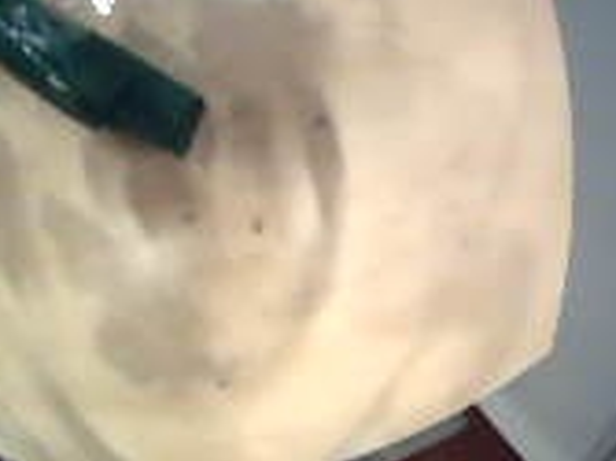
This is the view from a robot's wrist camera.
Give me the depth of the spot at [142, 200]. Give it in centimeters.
12.3 cm
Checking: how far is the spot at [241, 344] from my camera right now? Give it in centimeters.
15.8 cm
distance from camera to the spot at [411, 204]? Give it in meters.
0.143 m
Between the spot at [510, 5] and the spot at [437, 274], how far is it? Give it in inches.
7.1 in
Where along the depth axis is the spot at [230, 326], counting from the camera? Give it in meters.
0.152 m
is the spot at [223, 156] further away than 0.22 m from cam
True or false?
false
